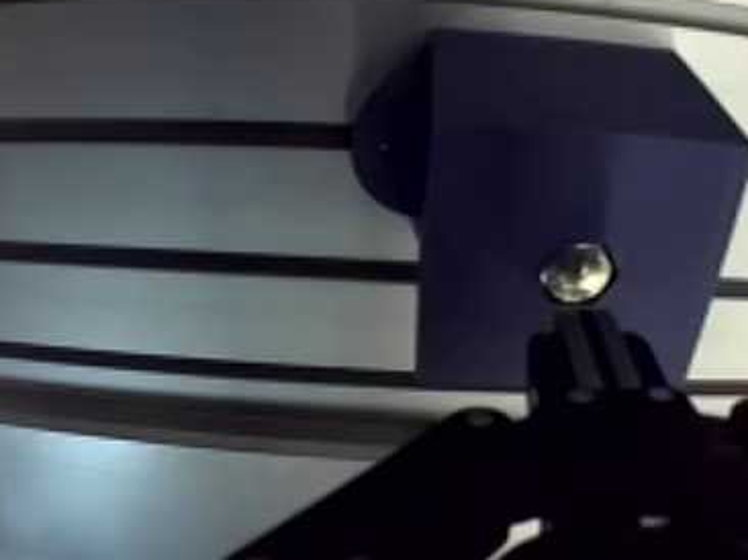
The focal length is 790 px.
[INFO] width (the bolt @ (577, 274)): 1.8 centimeters
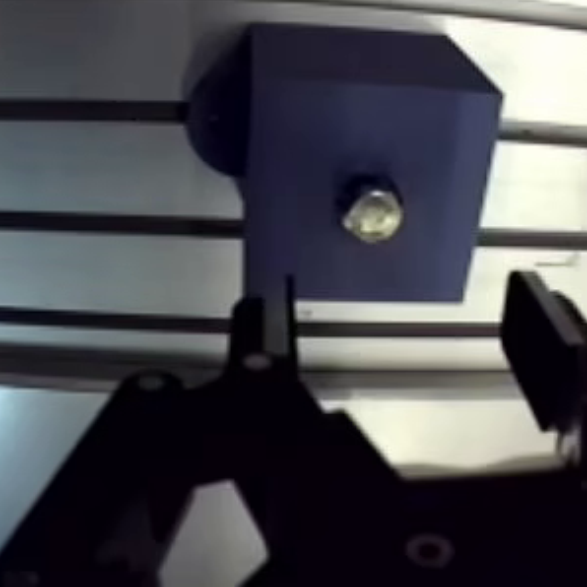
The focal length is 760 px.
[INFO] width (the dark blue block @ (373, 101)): 7.3 centimeters
